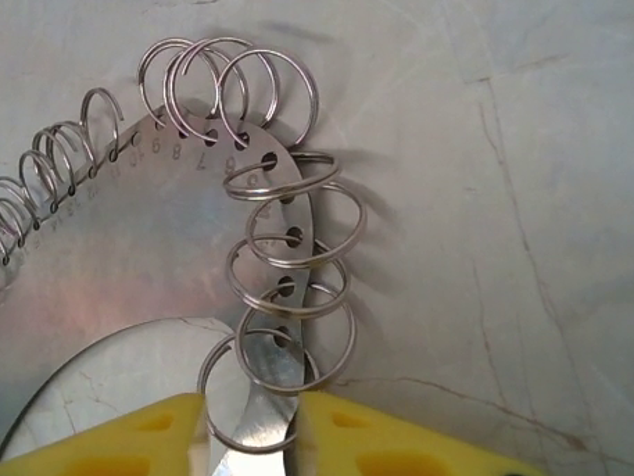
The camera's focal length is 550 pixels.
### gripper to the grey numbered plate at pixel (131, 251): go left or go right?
Horizontally, the grey numbered plate at pixel (131, 251) is offset from the gripper to the left.

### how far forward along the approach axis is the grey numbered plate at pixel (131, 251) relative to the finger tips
Along the gripper's pointing direction, the grey numbered plate at pixel (131, 251) lies ahead of the fingertips by 54 mm.

